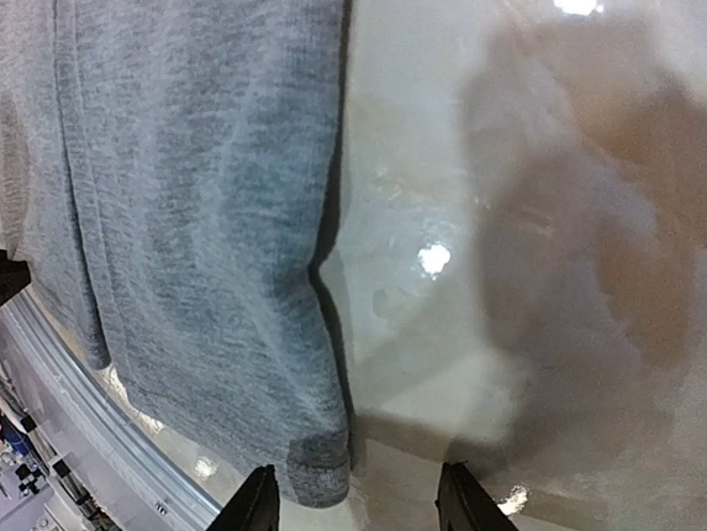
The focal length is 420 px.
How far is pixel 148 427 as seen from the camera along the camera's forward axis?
0.615ft

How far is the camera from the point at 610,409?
0.216 ft

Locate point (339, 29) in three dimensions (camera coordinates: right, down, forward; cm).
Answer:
(-0.2, -3.9, 6.2)

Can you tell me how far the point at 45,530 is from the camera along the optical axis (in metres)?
0.646

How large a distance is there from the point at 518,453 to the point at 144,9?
0.131 metres

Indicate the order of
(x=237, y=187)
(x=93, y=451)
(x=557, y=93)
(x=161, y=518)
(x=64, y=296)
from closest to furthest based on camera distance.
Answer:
(x=557, y=93) < (x=237, y=187) < (x=64, y=296) < (x=161, y=518) < (x=93, y=451)

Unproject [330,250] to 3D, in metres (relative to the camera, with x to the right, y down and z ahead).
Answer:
(-0.005, -0.003, 0.084)

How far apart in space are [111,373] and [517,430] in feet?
0.620

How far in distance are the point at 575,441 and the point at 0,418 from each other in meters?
0.877

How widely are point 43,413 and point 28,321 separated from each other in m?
0.265

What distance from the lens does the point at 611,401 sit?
0.214 feet

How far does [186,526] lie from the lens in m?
0.236

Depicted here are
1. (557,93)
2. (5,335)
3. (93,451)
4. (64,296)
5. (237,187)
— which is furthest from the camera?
(5,335)

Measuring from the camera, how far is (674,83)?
0.141 ft

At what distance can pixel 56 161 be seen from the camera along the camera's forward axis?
0.124 m

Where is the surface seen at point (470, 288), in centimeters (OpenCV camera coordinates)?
(2.1, 0.4, 7.2)

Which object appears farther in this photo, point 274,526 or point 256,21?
point 274,526

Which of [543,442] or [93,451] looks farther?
[93,451]

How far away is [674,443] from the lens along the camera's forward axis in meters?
0.061

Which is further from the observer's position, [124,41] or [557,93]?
[124,41]

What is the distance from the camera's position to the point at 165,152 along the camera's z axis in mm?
85

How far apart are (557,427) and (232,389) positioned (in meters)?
0.083

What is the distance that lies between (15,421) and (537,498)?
86.8 centimetres
